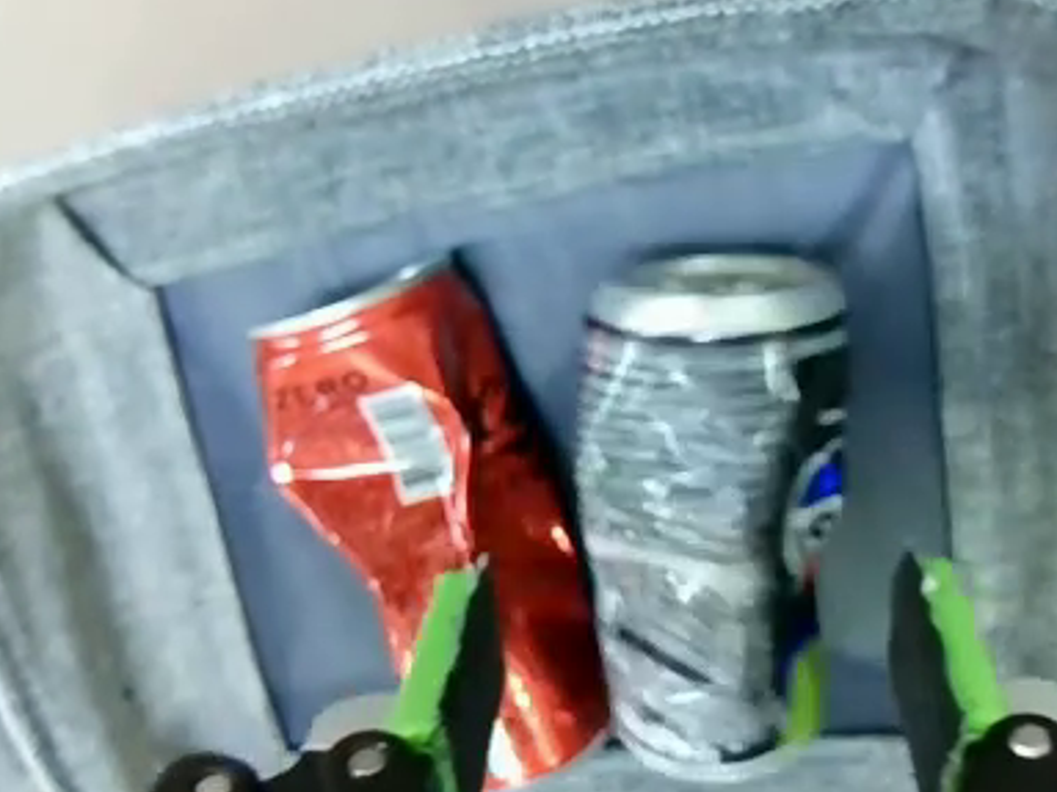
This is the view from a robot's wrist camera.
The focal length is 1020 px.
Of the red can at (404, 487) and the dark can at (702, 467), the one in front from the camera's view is the dark can.
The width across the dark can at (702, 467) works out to 5 centimetres.
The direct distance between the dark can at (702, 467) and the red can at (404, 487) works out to 7 centimetres.
